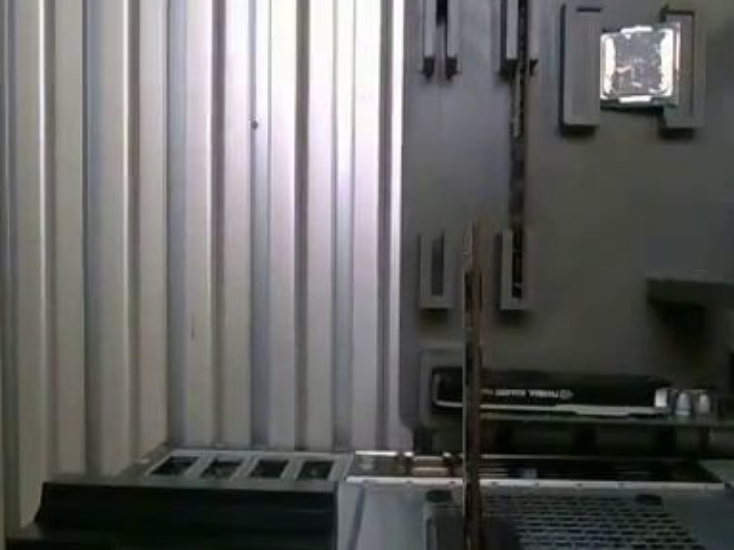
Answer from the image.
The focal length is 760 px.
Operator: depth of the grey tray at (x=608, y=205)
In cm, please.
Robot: approx. 34.5 cm
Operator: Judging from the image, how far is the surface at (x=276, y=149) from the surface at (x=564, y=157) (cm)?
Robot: approx. 13.4 cm
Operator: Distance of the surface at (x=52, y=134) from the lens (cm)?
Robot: approx. 36.4 cm
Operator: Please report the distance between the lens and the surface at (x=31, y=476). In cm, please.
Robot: approx. 36.5 cm
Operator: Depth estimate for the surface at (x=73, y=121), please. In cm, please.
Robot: approx. 36.4 cm
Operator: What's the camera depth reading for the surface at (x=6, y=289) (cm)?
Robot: approx. 36.8 cm
